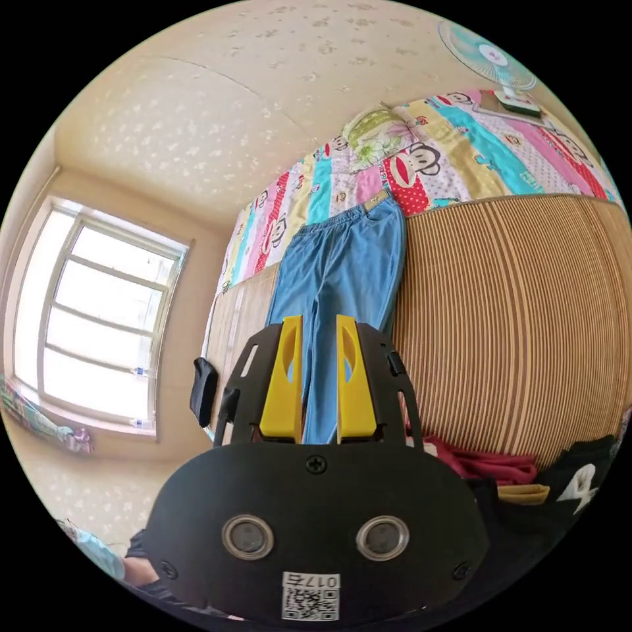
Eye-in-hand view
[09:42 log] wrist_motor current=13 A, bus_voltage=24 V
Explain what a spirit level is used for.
A spirit level is used to check whether a surface is perfectly horizontal or vertical.

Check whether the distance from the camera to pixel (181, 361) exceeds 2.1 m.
No

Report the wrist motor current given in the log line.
13 A

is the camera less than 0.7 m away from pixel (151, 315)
No

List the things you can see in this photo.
There is a bed with a striped mat and a colourful monkey-print cover, blue jeans, a fan, a window, some folded clothes and a black gripper with yellow fingertips.

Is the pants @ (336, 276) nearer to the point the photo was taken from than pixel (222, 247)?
Yes

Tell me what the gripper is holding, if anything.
The gripper doesn't appear to be holding anything; its yellow fingertips are apart.

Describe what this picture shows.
A fisheye view of a bedroom shows an open gripper with yellow fingertips in front of a pair of blue jeans laid out on a bed, with a bright window to the left.

